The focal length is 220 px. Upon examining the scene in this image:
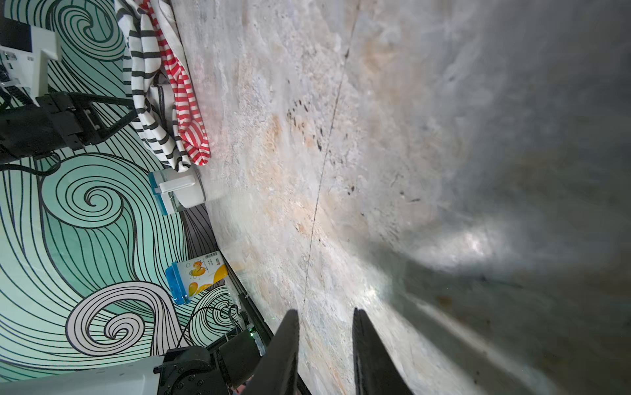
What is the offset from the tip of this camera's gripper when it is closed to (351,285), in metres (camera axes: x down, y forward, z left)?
(-0.005, 0.025, -0.016)

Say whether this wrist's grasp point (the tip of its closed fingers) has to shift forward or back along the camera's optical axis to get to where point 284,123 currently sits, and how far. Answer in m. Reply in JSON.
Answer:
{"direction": "forward", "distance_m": 0.032}

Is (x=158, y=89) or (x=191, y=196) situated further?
(x=191, y=196)

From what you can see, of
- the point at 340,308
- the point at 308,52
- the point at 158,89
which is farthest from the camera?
the point at 158,89

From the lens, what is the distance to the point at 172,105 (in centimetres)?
27.9

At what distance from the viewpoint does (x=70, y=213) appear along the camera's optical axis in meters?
0.43

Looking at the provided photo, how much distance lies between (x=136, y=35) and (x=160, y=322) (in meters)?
0.61

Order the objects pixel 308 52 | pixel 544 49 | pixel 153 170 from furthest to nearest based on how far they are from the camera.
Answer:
pixel 153 170, pixel 308 52, pixel 544 49

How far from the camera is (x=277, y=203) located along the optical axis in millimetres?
168

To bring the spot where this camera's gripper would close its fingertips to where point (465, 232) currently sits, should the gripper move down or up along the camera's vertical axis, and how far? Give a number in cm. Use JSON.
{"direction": "up", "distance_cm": 4.0}

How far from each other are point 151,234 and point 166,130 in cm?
34.8

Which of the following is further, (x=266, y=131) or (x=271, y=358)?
(x=266, y=131)

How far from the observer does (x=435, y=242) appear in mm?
71

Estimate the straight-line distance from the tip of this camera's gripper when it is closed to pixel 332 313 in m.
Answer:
0.06

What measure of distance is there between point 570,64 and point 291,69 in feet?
0.31

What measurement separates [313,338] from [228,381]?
8.92 inches

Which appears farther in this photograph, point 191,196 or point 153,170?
point 153,170

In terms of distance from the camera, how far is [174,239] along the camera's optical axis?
55.1 cm

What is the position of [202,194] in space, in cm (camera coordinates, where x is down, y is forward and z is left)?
(0.0, 47.9, 26.1)

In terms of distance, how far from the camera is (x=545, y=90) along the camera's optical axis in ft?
0.14

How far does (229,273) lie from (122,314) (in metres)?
0.26

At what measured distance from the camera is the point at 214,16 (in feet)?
0.53

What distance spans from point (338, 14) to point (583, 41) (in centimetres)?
6.4

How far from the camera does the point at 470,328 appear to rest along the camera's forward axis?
70 mm

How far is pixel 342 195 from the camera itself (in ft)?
0.34

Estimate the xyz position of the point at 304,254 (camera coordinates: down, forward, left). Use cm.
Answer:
(4.0, 15.7, 1.4)

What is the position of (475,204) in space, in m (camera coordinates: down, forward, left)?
(0.002, 0.059, -0.040)
